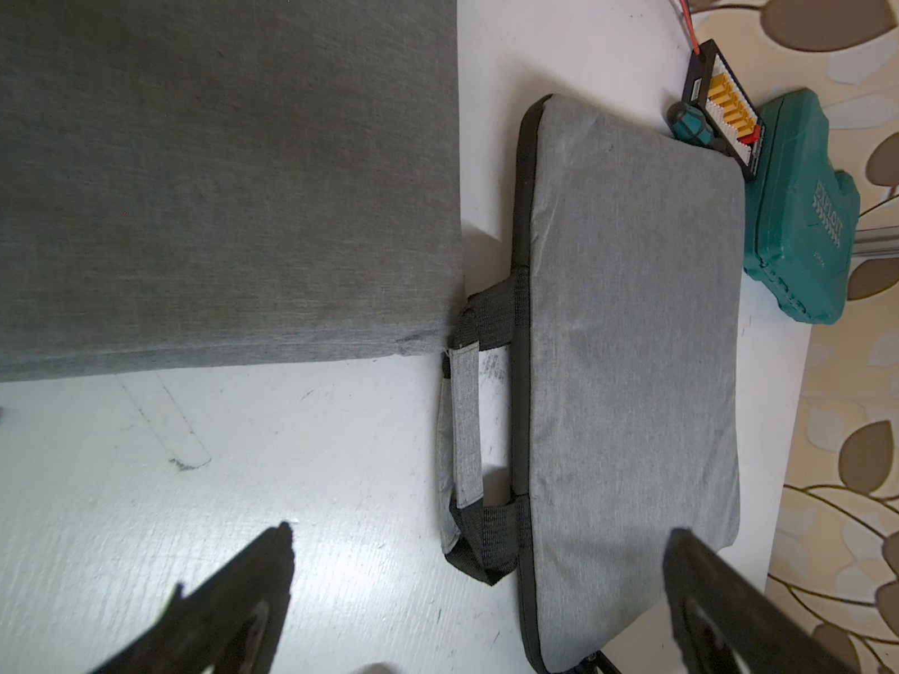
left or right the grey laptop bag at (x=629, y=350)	right
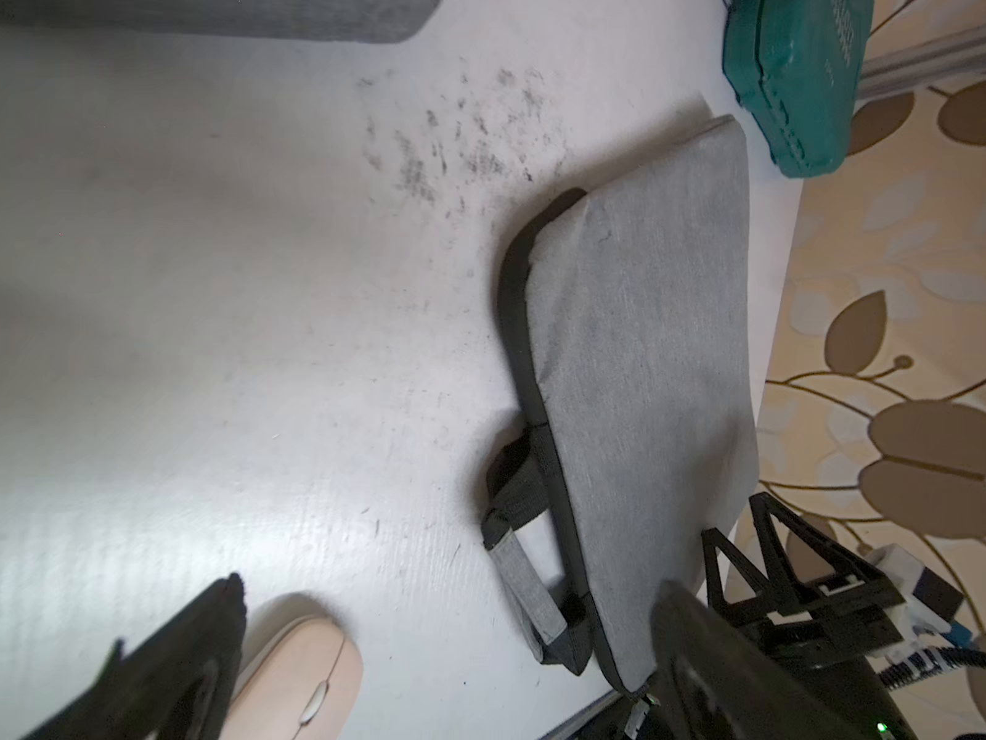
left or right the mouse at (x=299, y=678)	left
